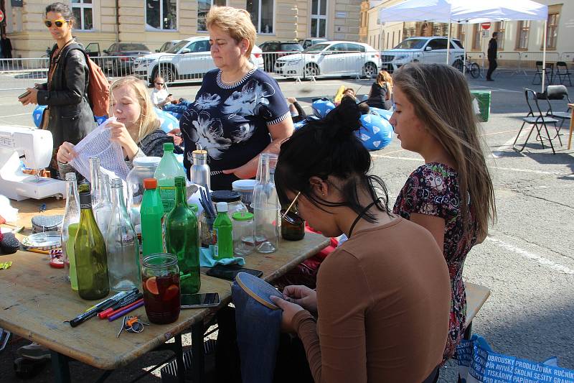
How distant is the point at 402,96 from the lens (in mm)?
1979

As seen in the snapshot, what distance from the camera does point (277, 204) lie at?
7.42 feet

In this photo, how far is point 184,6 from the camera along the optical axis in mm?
25969

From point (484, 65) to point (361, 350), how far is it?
34.1 metres

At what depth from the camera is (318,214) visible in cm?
149

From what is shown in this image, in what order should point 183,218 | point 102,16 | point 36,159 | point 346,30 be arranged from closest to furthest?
point 183,218, point 36,159, point 102,16, point 346,30

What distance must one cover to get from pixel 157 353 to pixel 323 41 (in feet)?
71.7

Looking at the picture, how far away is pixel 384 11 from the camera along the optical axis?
40.8ft

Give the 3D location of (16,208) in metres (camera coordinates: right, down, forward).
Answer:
(-1.42, 0.09, 2.69)

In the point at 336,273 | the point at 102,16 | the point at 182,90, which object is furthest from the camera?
the point at 102,16

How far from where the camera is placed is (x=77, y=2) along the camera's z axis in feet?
80.4

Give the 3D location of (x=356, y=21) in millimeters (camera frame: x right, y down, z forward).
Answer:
(4196, -10155, 30641)

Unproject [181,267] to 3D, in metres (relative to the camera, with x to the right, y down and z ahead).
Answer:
(-0.37, 0.26, 1.78)

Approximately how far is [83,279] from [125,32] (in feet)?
84.6

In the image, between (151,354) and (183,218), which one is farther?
(151,354)

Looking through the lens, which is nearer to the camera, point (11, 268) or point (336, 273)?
point (336, 273)

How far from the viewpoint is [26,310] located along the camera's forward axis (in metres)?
1.66

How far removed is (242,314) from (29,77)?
16.1 meters

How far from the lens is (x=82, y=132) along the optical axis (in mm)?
4426

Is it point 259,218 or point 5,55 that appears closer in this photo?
point 259,218

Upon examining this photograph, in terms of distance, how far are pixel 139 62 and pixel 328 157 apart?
1664 cm

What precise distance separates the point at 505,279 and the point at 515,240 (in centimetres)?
92

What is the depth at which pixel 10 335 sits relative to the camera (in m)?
3.11
